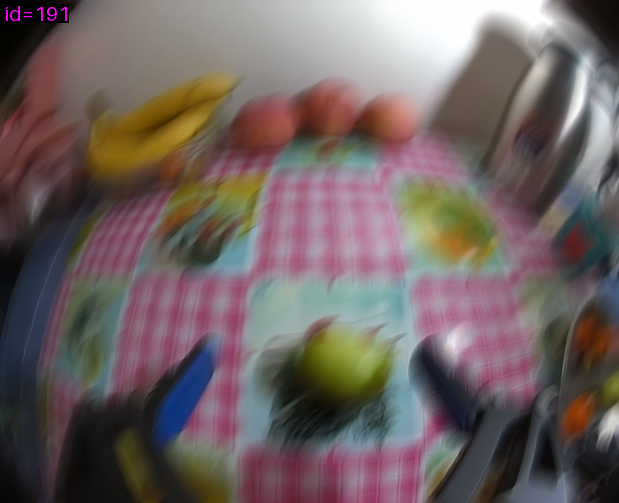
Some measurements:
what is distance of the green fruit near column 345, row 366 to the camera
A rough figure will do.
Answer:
Approx. 12 cm.
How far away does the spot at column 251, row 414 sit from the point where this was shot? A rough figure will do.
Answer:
Approx. 13 cm.
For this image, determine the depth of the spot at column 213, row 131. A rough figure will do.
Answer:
Approx. 23 cm.
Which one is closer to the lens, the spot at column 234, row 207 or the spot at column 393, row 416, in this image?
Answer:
The spot at column 393, row 416.
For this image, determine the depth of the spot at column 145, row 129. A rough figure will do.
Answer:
Approx. 20 cm.
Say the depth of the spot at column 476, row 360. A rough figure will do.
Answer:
Approx. 14 cm.
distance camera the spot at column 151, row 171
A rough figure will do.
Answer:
Approx. 21 cm.
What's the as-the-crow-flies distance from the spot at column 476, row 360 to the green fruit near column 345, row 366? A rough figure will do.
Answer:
Approx. 11 cm.
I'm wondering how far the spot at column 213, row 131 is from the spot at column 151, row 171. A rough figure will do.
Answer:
Approx. 9 cm.
